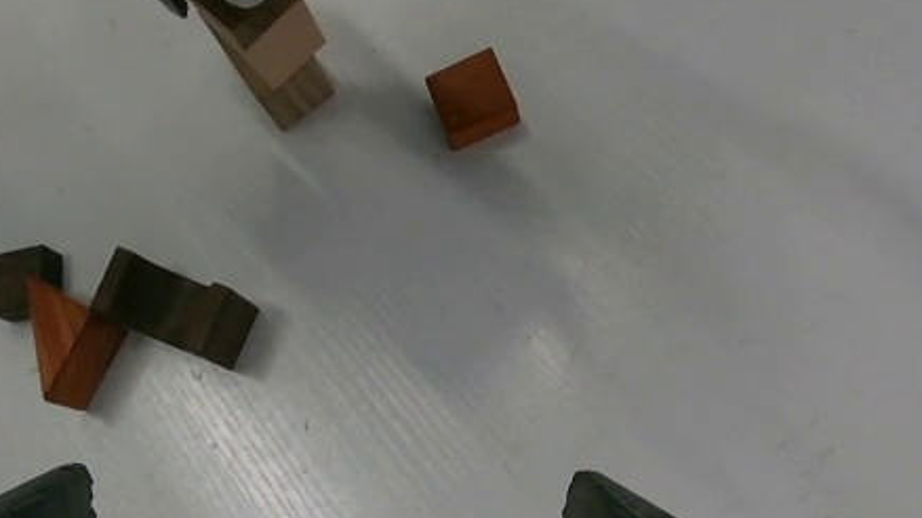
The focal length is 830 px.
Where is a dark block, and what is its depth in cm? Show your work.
Location: (13, 268)
Endpoints: (26, 249), (26, 319)
Size in pixels = 319 - 249 = 70 px
Actual size: about 3.2 cm
Distance = focal length * actual size / size in pixels = 830 * 3.2 / 70 = 37.9 cm
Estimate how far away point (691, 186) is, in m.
0.315
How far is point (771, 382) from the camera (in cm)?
29.3
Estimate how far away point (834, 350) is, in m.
0.289
